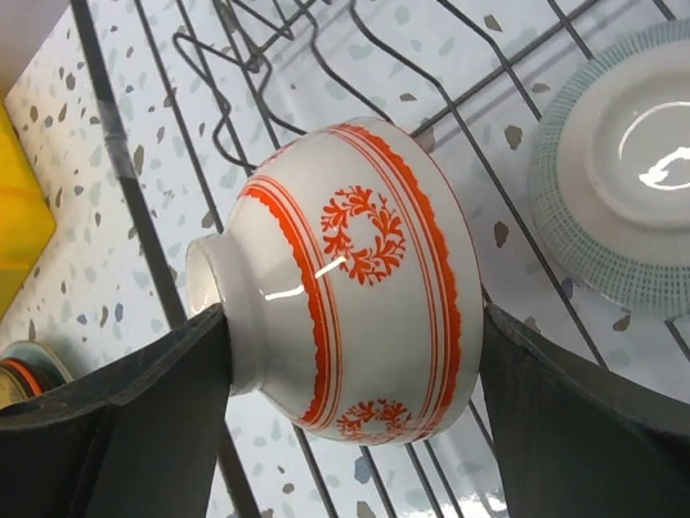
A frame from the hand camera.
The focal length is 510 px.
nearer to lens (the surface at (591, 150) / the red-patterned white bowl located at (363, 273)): the red-patterned white bowl located at (363, 273)
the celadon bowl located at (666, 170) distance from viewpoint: 5.6 inches
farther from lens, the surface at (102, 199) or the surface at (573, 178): the surface at (102, 199)
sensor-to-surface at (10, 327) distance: 20.9 inches
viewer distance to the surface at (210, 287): 5.7 inches
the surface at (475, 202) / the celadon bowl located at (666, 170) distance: 4.7 inches
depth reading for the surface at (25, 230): 18.2 inches
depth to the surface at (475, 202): 10.2 inches
